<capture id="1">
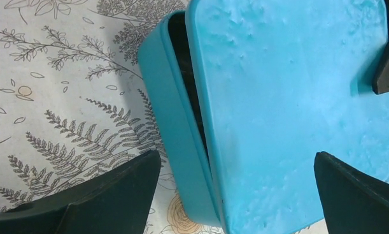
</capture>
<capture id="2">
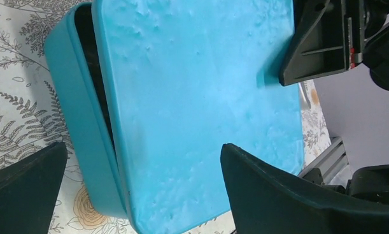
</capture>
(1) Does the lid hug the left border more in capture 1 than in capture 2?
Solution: no
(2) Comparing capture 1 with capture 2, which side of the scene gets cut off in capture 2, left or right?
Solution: left
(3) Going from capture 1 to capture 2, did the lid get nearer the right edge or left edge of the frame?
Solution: left edge
